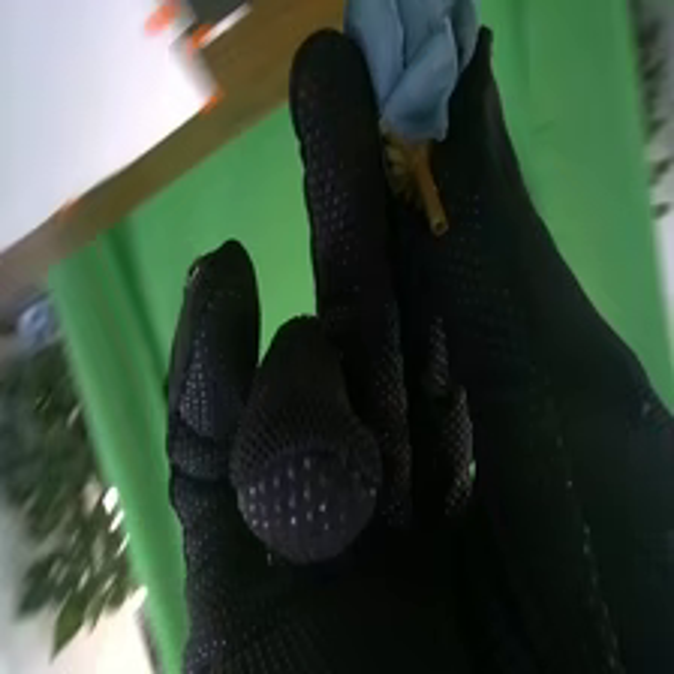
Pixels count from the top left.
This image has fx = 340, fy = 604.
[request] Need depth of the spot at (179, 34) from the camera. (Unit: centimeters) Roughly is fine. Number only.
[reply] 23
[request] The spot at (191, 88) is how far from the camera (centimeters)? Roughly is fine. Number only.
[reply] 28
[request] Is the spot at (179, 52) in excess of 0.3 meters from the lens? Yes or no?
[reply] No.
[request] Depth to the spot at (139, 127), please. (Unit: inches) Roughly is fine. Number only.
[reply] 11
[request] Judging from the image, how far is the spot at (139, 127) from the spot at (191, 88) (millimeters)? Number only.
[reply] 49
